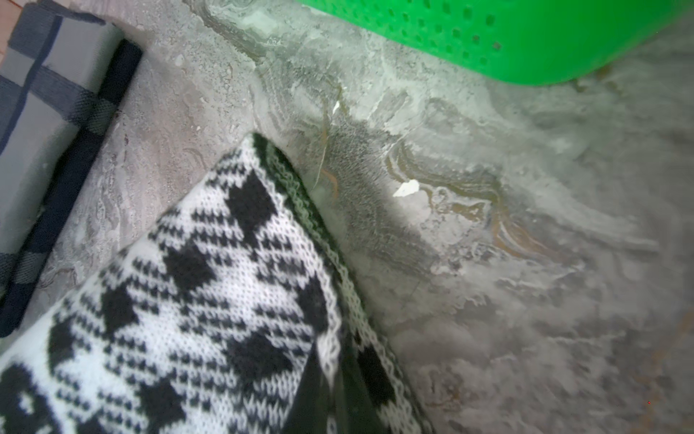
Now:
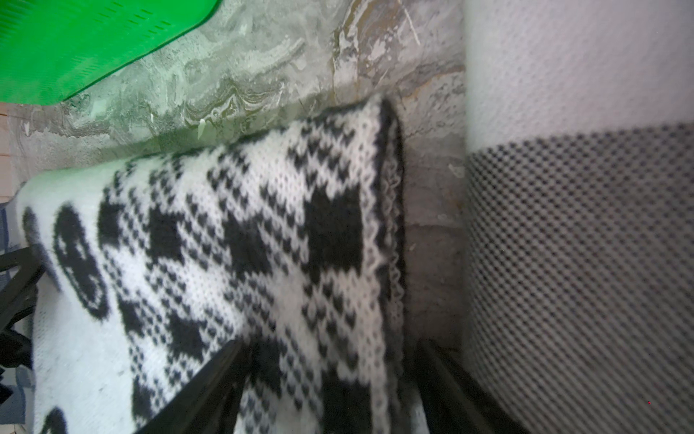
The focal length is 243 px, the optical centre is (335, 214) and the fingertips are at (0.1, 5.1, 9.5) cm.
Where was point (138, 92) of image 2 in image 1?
[333, 60]
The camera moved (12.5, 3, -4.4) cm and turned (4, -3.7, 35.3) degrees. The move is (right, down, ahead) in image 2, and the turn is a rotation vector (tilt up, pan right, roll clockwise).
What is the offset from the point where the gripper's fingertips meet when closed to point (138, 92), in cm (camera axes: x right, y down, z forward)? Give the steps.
In image 1: (333, 60)
Lens distortion: small
Corrected for the turn = (333, 60) rotated by (-4, 3.7, -35.3) degrees = (268, 106)
Shift in x = 268 - 138 = 130 px
Pixels from centre = 268 - 335 = -67 px
Depth = (focal length · move right - pixels from centre · move ahead) / shift = (243 · 12.5 - (-67) · (-4.4)) / 130 = (3037.5 - 294.8) / 130 = 2742.7 / 130 = 21.1 cm
Right of the camera ≈ -17.1 cm
Down from the camera ≈ -9.9 cm
From the fingertips = (right, down, depth) - fingertips = (-17.1, -9.9, 21.1) - (0.1, 5.1, 9.5) = (-17.2, -15.0, 11.6) cm
Between the fingers? no
